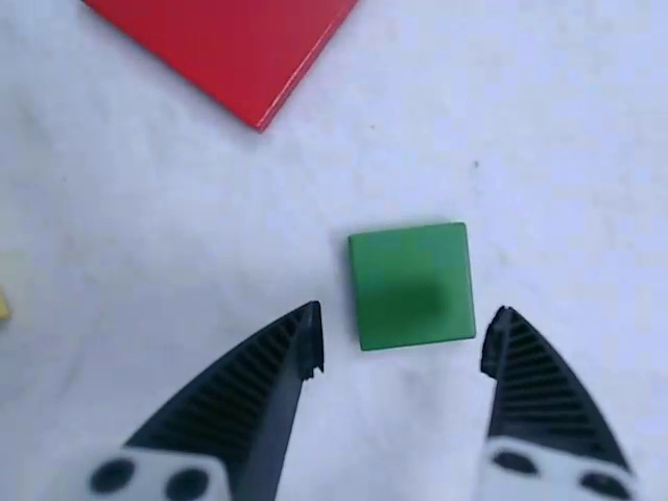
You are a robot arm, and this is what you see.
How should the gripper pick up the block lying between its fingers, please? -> Gently close both fingers on its sides.
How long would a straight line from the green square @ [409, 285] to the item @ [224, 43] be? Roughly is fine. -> 88 mm
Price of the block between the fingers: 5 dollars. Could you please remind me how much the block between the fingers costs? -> The block costs 5 dollars.
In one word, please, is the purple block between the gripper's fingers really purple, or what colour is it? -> Green
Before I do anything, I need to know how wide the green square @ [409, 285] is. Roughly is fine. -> 35 mm
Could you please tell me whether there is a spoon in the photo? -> No, there is no spoon in view.
